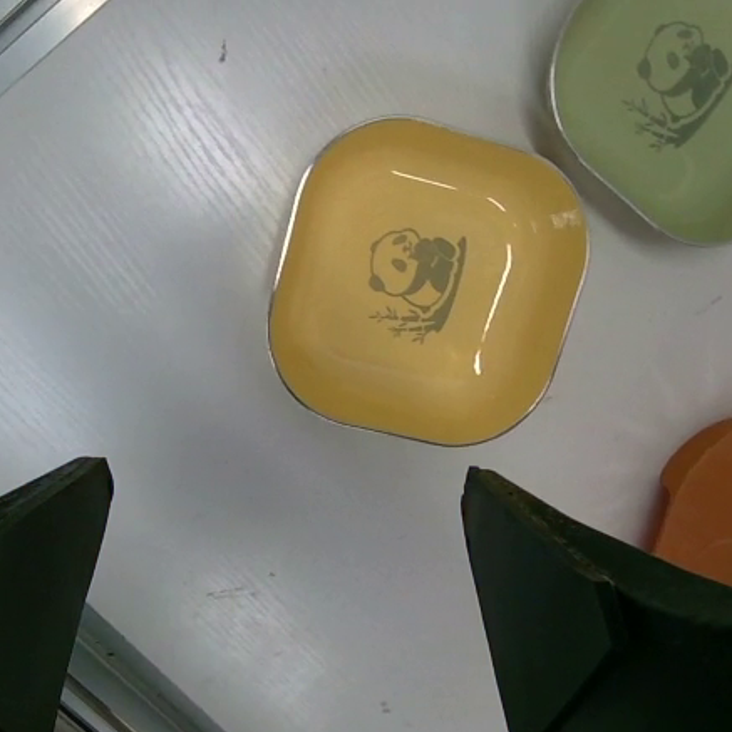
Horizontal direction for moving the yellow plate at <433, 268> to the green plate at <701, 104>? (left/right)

right

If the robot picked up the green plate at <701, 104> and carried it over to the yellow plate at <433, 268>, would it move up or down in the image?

down

